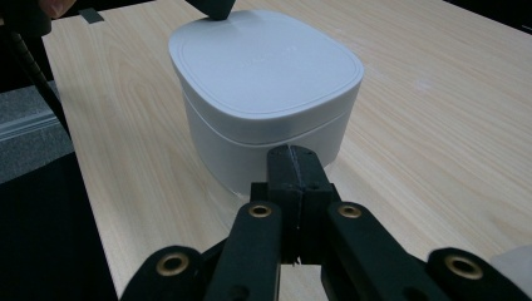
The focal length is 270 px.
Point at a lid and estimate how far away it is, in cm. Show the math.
Pixel: (266, 73)
Edge pixels: (185, 92), (353, 55)
Size in pixels = √((353 − 185)² + (92 − 55)²) = 172 px
Real size ≈ 7.6 cm
Distance from the camera = focal length × real size / size in pixels = 270 × 7.6 / 172 = 11.9 cm
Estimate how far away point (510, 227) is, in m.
0.197
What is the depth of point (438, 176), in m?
0.224
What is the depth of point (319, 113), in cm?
10.6
